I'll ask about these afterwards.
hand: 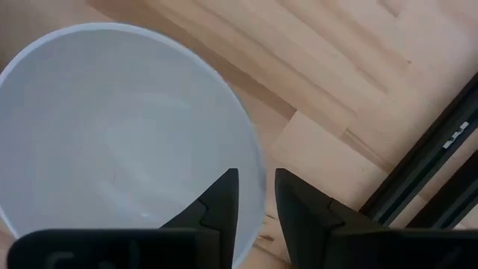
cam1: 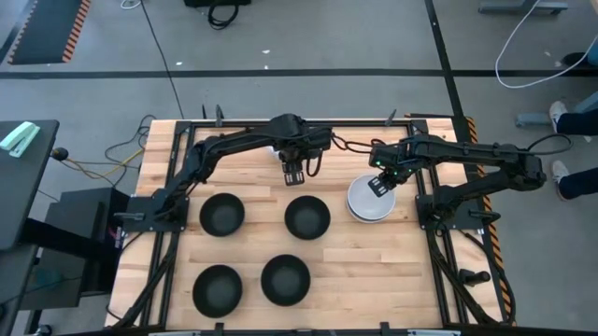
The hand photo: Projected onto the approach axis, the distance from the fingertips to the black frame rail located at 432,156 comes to 4 in.
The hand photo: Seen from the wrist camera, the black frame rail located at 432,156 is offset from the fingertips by 7 in to the right.
